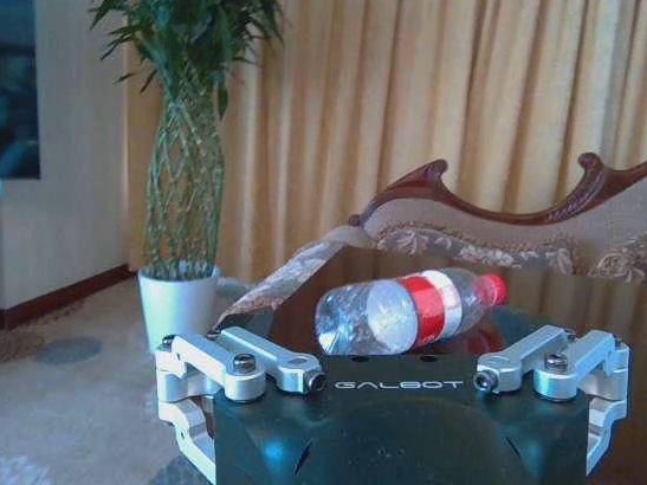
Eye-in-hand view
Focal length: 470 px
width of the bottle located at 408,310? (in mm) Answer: Around 60 millimetres.
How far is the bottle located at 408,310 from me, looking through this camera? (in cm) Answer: Around 38 centimetres.
